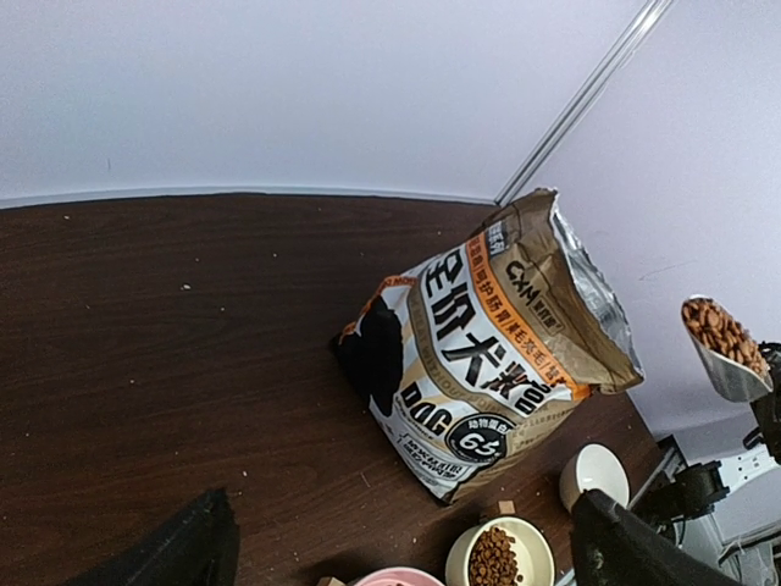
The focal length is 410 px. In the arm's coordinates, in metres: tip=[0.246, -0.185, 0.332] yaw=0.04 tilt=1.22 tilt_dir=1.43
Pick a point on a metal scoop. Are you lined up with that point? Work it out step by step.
Metal scoop: at (736, 381)
Spot straight below the gripper: (251, 577)
Gap right in the image ≈ 0.232 m
Gap up in the image ≈ 0.080 m
Image right, in the arm's axes = (cos(yaw), sin(yaw)) = (cos(0.04), sin(0.04)) = (0.999, 0.040)
Image up, in the arm's axes = (-sin(yaw), cos(yaw)) = (-0.040, 0.999)
Move = gap right × image right + gap up × image up = 0.232 × (0.999, 0.040) + 0.080 × (-0.040, 0.999) = (0.229, 0.089) m
Goal = tip + move = (0.246, -0.185) + (0.229, 0.089) = (0.475, -0.096) m
Distance to move = √(0.229² + 0.089²) = 0.246 m
Lined up (within 0.02 m)? 0.246 ≥ 0.02, so no
